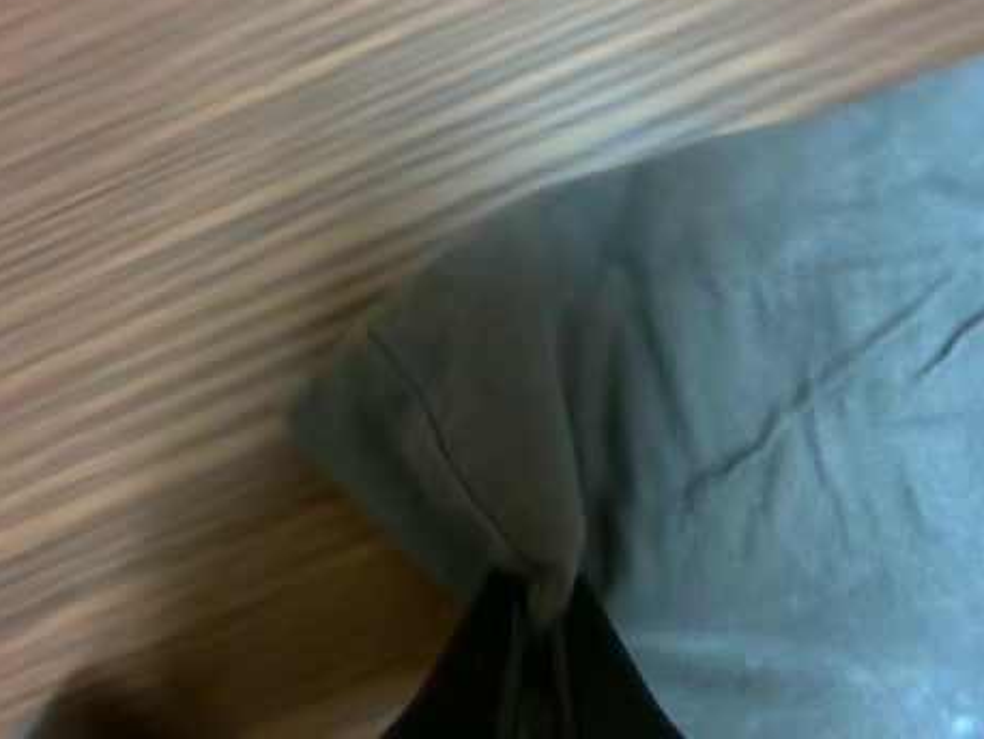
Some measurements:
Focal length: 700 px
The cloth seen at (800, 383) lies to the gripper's right.
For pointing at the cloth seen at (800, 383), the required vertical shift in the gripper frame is up.
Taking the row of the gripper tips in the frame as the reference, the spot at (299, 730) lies below it.
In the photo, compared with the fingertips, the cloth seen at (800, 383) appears higher.
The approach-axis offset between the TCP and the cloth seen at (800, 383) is 0.6 inches.
